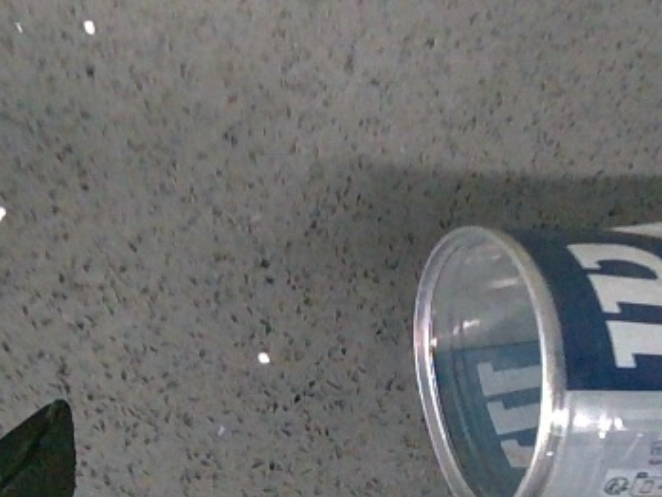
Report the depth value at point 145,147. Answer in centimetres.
23 cm.
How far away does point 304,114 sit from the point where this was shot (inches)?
Close to 10 in.
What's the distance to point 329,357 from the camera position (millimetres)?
I'd say 232 mm.
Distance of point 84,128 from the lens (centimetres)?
23 cm.
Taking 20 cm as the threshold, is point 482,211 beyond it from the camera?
Yes
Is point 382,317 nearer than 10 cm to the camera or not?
No
